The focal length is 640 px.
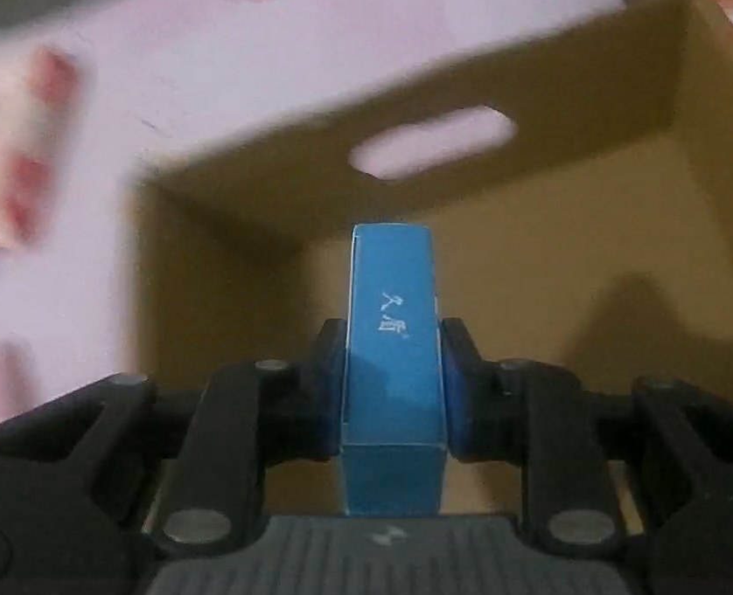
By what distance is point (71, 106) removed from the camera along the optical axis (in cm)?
54.3

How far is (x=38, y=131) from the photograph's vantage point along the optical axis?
0.505 meters

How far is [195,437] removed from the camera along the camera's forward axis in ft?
0.254

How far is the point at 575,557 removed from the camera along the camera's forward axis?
5.8cm

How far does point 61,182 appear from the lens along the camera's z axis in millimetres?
513

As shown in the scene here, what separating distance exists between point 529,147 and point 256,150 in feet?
0.470

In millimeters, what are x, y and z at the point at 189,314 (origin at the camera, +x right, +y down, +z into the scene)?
(-89, 10, 322)

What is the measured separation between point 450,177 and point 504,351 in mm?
99

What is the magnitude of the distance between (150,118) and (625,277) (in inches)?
15.15

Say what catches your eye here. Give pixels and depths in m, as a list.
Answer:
- cardboard box (667, 209): 0.326 m
- blue packet (390, 349): 0.121 m

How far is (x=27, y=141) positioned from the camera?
49.2cm

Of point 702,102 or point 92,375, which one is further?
point 92,375

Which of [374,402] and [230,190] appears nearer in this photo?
[374,402]

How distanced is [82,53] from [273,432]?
60.8 centimetres

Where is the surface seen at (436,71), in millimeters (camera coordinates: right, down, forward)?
(31, -99, 273)

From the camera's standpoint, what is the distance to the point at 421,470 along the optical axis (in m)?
0.111

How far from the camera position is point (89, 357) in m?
0.436

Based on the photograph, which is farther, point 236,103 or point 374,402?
point 236,103
